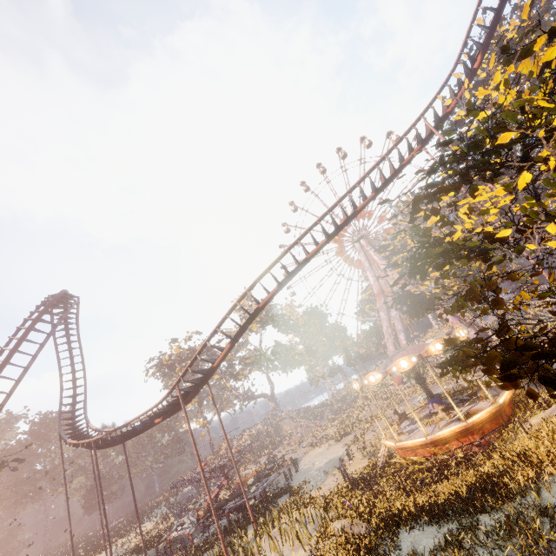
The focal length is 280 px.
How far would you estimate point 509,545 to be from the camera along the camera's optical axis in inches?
225

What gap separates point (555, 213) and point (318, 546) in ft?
43.1

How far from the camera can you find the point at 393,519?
379 inches

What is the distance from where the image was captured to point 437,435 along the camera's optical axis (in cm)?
1366

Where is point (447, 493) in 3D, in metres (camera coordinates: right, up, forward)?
(6.67, -8.48, 10.92)

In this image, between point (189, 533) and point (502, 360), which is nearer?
point (502, 360)

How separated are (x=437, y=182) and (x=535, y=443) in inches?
418

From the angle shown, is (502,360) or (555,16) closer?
(502,360)

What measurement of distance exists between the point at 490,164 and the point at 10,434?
10989 centimetres

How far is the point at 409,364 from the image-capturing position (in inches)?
581

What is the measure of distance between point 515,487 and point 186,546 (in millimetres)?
24405

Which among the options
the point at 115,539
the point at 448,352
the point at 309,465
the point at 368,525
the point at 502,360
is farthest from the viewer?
the point at 115,539

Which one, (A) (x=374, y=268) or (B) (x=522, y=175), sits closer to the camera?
(B) (x=522, y=175)

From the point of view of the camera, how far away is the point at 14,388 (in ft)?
64.6

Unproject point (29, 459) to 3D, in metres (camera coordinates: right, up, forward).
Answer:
(-54.03, -39.32, 60.34)

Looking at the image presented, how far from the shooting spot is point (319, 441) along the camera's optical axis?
3672cm

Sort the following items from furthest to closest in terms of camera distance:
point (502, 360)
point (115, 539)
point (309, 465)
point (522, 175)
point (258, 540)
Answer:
point (115, 539), point (309, 465), point (258, 540), point (522, 175), point (502, 360)

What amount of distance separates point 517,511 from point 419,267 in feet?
23.6

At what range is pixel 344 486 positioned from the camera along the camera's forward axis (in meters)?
16.6

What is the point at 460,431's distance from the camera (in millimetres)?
13422

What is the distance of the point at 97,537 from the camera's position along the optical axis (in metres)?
43.3

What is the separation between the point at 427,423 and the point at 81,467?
75992 mm

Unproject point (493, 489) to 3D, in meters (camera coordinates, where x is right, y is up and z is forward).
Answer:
(6.27, -6.16, 8.10)
